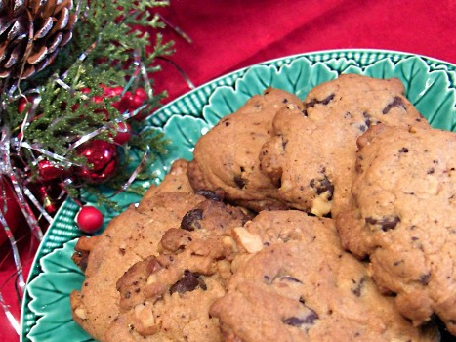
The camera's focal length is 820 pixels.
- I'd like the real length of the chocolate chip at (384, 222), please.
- Around 1.0 cm.
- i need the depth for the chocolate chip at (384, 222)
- Around 24.4 cm.
